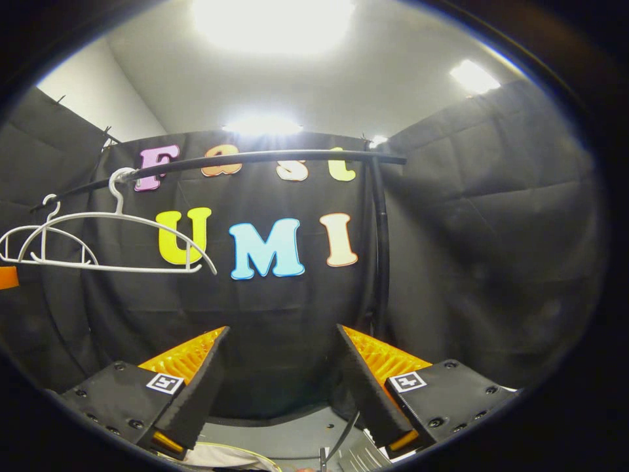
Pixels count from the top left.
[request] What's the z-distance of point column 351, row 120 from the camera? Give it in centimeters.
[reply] 234.8 centimeters
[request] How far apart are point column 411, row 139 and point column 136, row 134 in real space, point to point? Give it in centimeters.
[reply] 249.0 centimeters
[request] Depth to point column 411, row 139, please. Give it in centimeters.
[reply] 85.6 centimeters
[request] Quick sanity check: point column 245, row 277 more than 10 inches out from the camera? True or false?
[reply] true
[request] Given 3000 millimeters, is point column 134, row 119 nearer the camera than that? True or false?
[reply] true
